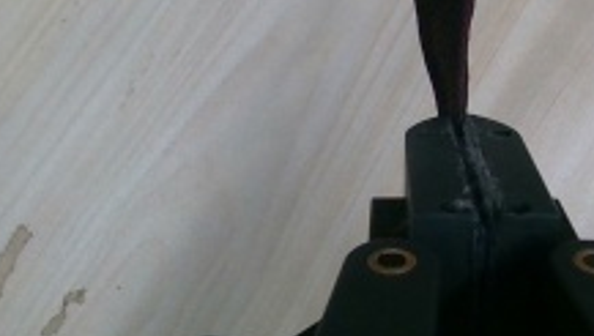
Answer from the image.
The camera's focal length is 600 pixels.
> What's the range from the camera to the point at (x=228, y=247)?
7.8 in.
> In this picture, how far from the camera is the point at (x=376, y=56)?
7.7 in.
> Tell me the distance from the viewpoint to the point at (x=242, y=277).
7.8 in.
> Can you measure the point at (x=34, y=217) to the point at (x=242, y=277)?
2.7 in.
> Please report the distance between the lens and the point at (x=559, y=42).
7.3 in.
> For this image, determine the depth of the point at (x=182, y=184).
7.9 in.
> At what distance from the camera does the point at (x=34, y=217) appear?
8.2 in.
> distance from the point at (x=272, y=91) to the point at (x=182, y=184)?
1.6 in.
